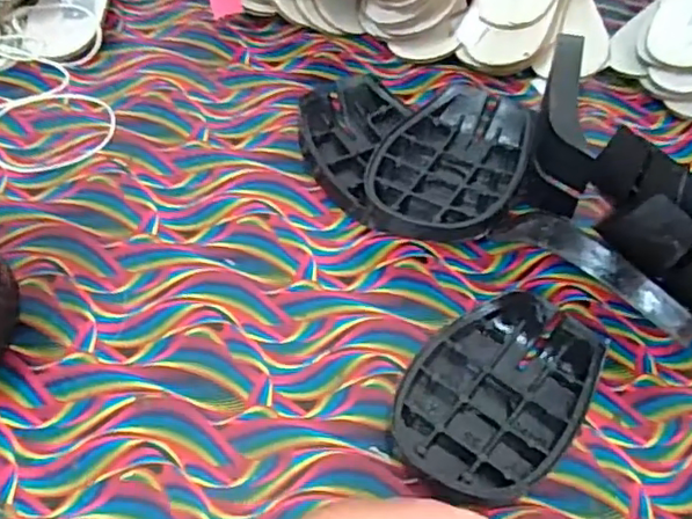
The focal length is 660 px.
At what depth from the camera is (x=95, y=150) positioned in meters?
0.44

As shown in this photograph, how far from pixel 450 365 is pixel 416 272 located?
0.06 metres

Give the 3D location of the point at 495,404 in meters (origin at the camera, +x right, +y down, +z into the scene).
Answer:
(0.079, 0.077, 0.352)

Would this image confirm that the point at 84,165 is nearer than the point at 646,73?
Yes

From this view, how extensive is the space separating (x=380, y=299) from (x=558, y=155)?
13.1cm

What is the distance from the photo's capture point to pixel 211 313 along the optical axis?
0.38 m

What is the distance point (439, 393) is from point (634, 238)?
12.8 cm

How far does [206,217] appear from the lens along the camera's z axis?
41.3 centimetres

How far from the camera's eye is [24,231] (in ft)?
1.29

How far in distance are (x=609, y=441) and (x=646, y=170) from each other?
0.466ft

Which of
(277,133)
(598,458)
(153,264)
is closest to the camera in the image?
(598,458)

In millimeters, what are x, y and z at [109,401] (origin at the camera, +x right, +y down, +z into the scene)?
(-122, 73, 342)

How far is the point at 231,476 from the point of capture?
0.33 m

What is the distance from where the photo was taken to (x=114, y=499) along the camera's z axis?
317 mm

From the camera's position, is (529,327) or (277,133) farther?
(277,133)

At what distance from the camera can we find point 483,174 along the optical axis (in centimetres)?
41.7

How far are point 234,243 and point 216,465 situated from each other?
0.438 ft

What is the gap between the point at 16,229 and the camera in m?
0.39

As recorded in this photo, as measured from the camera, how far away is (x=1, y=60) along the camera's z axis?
1.550 ft

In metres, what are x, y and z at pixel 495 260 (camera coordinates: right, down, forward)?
(0.093, 0.000, 0.412)

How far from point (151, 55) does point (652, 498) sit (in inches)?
17.17

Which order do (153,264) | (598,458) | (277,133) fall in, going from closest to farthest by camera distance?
(598,458) → (153,264) → (277,133)

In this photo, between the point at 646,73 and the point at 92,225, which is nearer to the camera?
the point at 92,225
